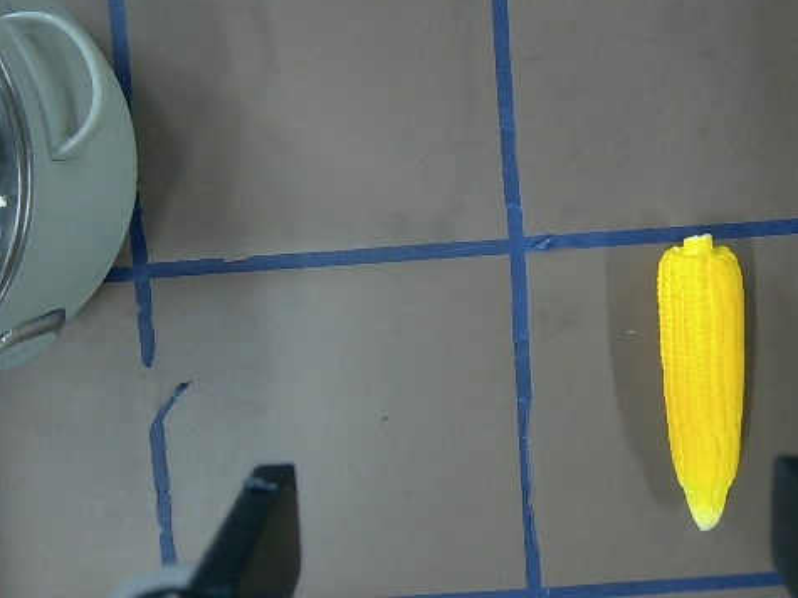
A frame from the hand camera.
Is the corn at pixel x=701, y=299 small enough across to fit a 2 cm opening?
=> No
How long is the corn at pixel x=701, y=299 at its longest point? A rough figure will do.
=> 18 cm
